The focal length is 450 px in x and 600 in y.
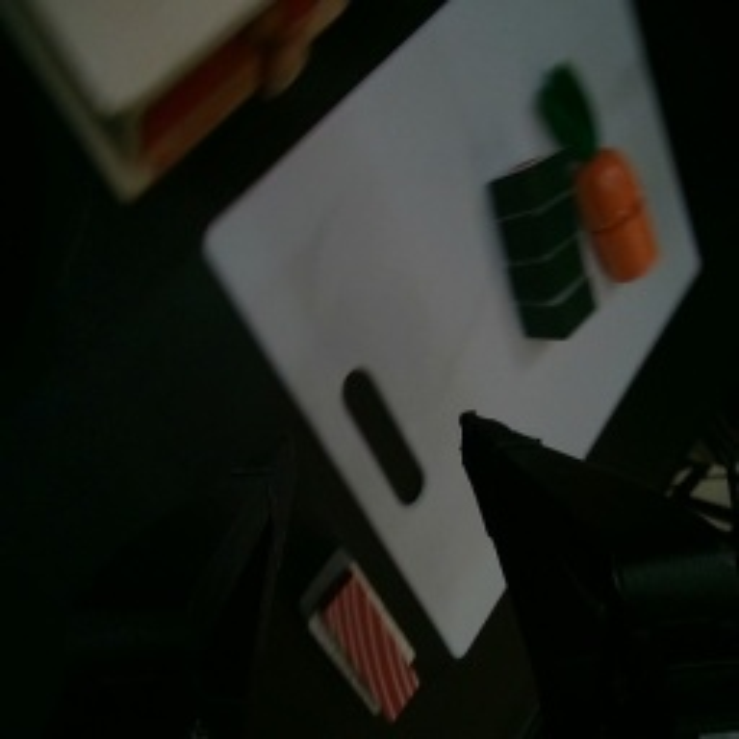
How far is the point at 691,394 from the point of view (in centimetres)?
41.3

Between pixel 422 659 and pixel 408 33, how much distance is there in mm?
309

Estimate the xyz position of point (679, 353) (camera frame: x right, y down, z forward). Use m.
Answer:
(0.280, -0.013, 0.407)

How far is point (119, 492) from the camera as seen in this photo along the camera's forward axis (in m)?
0.225

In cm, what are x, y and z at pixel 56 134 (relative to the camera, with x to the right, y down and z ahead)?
(-14.9, -8.5, 21.2)

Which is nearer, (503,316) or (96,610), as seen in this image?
(96,610)

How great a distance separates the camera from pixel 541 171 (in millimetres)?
282

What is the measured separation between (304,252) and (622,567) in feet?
0.717

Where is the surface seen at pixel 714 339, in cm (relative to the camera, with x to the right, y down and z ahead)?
(32.8, -2.4, 42.8)

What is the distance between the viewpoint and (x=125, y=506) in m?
0.226

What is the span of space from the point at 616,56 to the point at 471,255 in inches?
7.73

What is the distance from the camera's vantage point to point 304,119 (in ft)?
0.869

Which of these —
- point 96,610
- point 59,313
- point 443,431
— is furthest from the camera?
point 443,431

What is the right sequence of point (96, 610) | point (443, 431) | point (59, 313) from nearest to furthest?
point (96, 610) → point (59, 313) → point (443, 431)

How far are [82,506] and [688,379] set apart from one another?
18.74 inches

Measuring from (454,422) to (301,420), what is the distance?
106mm

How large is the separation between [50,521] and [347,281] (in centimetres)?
17.7

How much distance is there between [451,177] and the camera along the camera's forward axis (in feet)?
1.002

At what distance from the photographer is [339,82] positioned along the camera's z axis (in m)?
0.274

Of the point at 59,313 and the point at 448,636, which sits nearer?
the point at 59,313

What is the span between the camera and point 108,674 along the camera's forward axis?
2.70 inches

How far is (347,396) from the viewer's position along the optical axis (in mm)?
273

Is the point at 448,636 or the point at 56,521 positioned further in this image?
the point at 448,636
